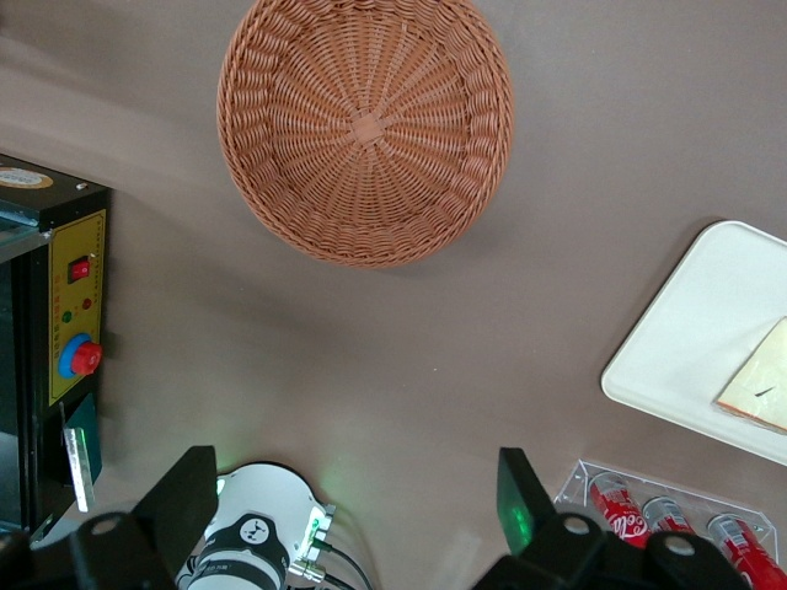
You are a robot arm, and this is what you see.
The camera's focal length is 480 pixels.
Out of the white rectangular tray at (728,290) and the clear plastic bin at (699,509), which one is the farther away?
The more distant is the clear plastic bin.
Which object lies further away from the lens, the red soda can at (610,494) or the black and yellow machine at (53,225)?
The red soda can, by depth.
